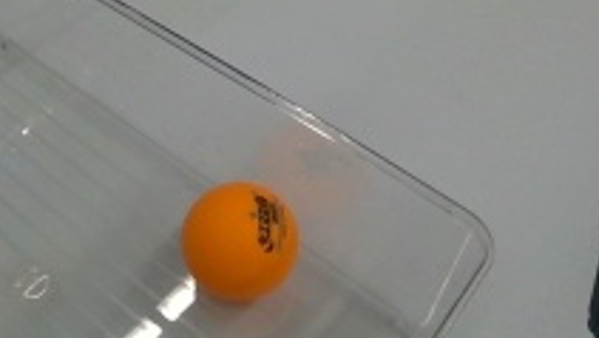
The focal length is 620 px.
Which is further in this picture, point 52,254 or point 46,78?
point 46,78

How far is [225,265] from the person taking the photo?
0.643 feet

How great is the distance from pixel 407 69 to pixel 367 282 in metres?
0.11

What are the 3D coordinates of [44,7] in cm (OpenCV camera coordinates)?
(-13.7, -8.7, 31.8)

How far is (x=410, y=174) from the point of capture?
25.9 centimetres

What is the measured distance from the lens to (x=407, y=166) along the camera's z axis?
0.875ft

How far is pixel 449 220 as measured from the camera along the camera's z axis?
0.825 ft

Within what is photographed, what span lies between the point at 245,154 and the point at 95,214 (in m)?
0.07

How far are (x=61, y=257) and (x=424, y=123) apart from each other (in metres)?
0.16

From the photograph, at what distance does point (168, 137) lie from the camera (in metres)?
0.27

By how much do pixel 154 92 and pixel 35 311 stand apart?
11.4cm

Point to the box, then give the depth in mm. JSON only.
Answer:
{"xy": [373, 163], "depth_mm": 266}

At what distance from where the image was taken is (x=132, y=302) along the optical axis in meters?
0.23

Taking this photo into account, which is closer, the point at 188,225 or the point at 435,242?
the point at 188,225

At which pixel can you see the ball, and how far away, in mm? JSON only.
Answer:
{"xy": [242, 242], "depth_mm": 196}

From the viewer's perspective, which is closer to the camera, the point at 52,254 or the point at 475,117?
the point at 52,254

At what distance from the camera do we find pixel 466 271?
241 mm

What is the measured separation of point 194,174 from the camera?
25.9cm

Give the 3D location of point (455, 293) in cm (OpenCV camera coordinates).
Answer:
(5.7, 4.6, 23.5)
